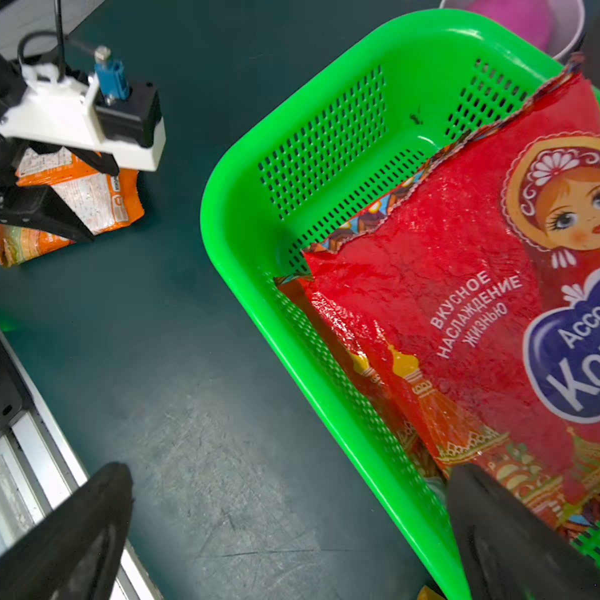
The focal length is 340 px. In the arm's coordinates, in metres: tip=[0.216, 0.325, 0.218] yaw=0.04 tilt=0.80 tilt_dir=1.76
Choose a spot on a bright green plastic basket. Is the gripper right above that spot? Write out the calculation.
Bright green plastic basket: at (441, 71)
Going straight down, the gripper lands at: (319, 437)
Offset right in the image ≈ 0.115 m
Offset up in the image ≈ 0.277 m
Image right, in the arm's axes = (cos(yaw), sin(yaw)) = (cos(0.04), sin(0.04)) = (0.999, 0.040)
Image up, in the arm's axes = (-sin(yaw), cos(yaw)) = (-0.040, 0.999)
Move = offset right · image right + offset up · image up = 0.115 · (0.999, 0.040) + 0.277 · (-0.040, 0.999) = (0.104, 0.281) m
New position = tip + move = (0.216, 0.325) + (0.104, 0.281) = (0.320, 0.606) m
Length of the move = √(0.104² + 0.281²) = 0.300 m
Lined up (within 0.02 m)? 0.300 ≥ 0.02, so no
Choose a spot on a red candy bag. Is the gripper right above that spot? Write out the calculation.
Red candy bag: at (508, 286)
Going straight down, the gripper lands at: (319, 437)
Offset right in the image ≈ 0.124 m
Offset up in the image ≈ 0.088 m
Image right, in the arm's axes = (cos(yaw), sin(yaw)) = (cos(0.04), sin(0.04)) = (0.999, 0.040)
Image up, in the arm's axes = (-sin(yaw), cos(yaw)) = (-0.040, 0.999)
Move = offset right · image right + offset up · image up = 0.124 · (0.999, 0.040) + 0.088 · (-0.040, 0.999) = (0.120, 0.093) m
New position = tip + move = (0.216, 0.325) + (0.120, 0.093) = (0.336, 0.418) m
Length of the move = √(0.120² + 0.093²) = 0.152 m
Lined up (within 0.02 m)? 0.152 ≥ 0.02, so no
